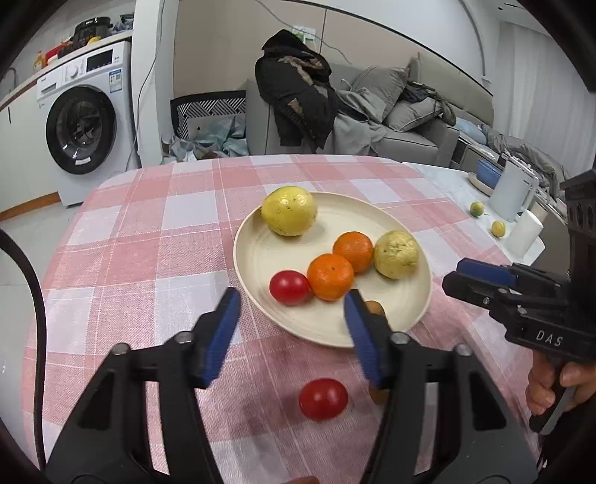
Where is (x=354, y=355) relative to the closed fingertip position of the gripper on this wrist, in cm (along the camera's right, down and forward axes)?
(5.0, 6.1, 2.7)

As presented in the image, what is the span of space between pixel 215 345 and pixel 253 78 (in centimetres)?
151.4

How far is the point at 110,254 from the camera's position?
19.7cm

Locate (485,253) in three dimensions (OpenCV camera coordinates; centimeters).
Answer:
(31.6, 3.3, 27.3)

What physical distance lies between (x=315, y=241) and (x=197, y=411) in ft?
0.696

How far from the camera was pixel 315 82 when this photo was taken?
82.7 cm

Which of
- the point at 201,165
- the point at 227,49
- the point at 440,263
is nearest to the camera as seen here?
the point at 440,263

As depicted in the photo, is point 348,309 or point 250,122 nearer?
point 348,309

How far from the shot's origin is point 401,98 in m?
1.172

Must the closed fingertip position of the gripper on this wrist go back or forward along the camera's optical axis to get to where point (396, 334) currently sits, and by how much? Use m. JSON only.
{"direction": "back", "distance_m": 0.057}

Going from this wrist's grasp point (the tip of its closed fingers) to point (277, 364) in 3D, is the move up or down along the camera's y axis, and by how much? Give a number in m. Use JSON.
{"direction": "down", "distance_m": 0.061}

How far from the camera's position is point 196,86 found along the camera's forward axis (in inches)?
46.69

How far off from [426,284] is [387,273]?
1.69 inches

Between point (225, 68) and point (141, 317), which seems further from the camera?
point (225, 68)

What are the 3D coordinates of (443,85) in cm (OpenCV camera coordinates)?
(149.2, -146.4, 151.5)

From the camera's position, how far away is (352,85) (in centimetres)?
134.0

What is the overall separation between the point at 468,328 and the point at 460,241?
165 mm

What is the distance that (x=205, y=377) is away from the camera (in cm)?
6.1

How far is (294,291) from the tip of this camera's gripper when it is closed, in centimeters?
4.1

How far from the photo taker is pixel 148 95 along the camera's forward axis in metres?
0.748

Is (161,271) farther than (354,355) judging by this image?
Yes

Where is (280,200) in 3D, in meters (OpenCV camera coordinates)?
(-0.011, -0.031, 0.215)

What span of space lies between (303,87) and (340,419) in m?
0.931

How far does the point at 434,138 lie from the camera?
123.1 cm

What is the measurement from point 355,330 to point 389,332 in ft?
0.060

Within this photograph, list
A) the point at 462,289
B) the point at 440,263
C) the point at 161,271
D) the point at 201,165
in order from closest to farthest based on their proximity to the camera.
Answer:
the point at 462,289, the point at 161,271, the point at 440,263, the point at 201,165

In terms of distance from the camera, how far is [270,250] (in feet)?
0.754
